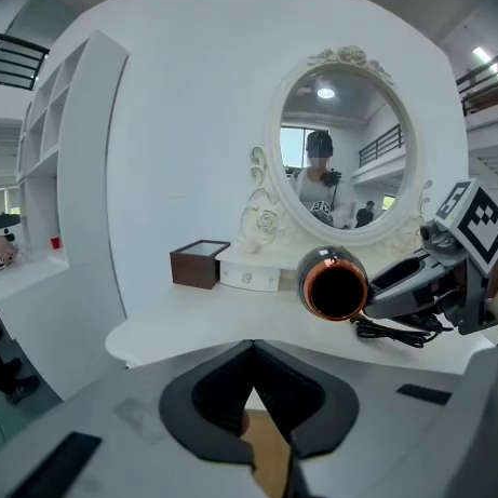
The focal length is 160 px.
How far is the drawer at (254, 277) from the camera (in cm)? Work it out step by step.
Actual span: about 16.7 cm
Edge pixels: (220, 273), (279, 281)
Span in pixels = sqrt((279 - 220)^2 + (281 - 273)^2) = 60 px
Depth = focal length * actual span / span in pixels = 160 * 16.7 / 60 = 44.5 cm
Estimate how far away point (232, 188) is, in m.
0.537
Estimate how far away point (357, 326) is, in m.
0.311
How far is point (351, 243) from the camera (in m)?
0.467
